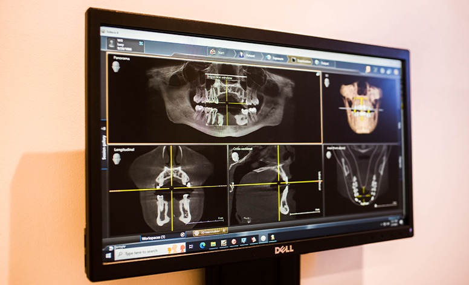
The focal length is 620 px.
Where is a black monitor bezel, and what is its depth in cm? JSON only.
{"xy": [222, 34], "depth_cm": 83.6}
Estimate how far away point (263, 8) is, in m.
1.007
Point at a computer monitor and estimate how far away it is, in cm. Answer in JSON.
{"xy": [237, 144], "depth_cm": 85.2}
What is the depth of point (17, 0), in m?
0.838
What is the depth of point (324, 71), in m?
0.924
